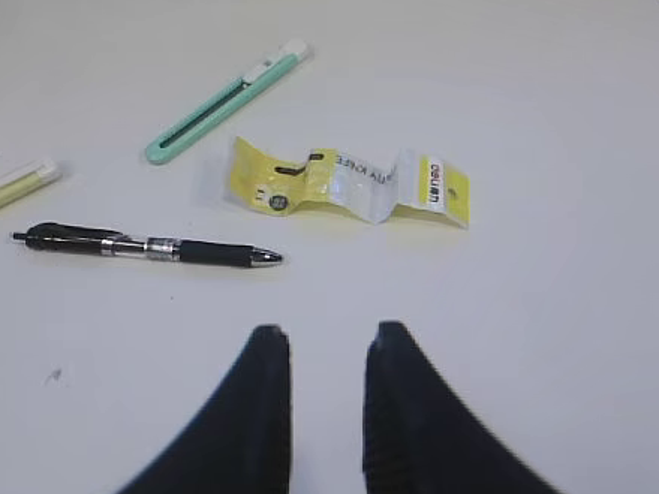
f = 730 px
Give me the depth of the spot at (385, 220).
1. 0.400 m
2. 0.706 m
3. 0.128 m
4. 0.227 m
1
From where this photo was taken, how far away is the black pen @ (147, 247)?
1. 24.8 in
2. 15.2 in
2
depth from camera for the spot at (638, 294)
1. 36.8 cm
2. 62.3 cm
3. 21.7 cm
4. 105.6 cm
1
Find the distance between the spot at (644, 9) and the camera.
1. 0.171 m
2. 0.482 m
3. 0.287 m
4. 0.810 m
2
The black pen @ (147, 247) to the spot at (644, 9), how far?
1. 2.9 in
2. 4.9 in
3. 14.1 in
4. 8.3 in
3
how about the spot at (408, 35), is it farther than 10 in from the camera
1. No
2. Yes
2
